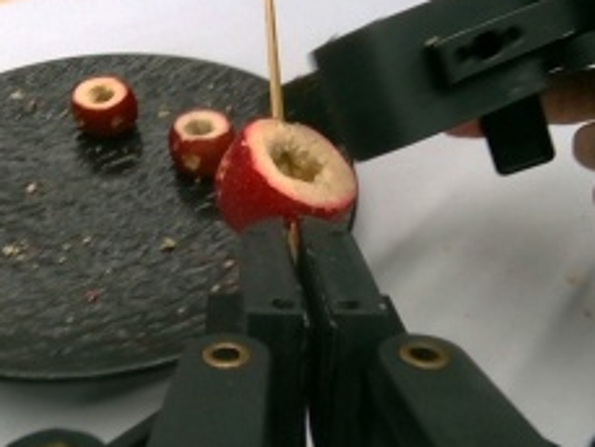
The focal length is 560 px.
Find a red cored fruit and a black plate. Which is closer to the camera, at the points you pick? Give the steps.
Red cored fruit: pixel (201, 133), depth ≈ 25.4 cm
Black plate: pixel (29, 250), depth ≈ 21.5 cm
Compare the depths: 21.5 < 25.4
Answer: black plate
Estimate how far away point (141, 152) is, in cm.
26.6
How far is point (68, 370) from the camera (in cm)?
16.4
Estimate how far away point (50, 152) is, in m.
0.262
